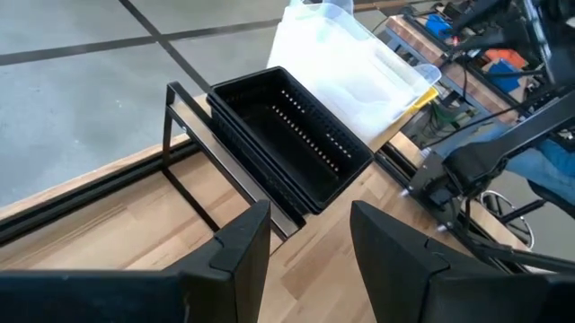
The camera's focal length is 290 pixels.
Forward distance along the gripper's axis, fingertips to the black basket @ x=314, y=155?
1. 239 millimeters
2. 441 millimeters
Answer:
1
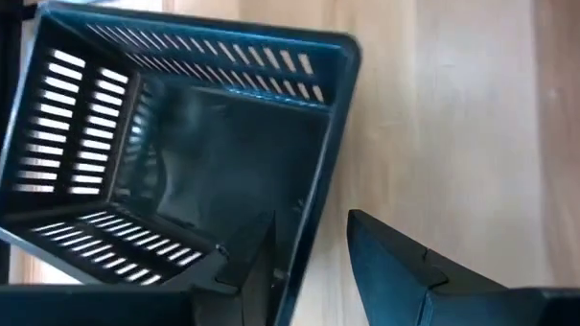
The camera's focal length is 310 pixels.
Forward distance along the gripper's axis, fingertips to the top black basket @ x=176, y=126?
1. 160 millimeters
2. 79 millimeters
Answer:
2
